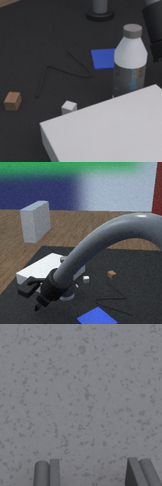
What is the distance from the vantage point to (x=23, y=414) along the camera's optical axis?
0.270 feet

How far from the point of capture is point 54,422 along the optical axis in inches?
3.29

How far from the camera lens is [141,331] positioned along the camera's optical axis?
0.092 metres

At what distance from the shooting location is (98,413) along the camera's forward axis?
0.284ft

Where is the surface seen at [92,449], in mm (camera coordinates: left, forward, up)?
(-3, 85, -13)

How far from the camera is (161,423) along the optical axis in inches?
3.53

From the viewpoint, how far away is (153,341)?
93 millimetres

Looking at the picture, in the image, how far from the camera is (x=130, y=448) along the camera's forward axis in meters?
0.087

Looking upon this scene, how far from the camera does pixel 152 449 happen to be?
8.8 centimetres

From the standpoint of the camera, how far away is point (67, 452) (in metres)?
0.083
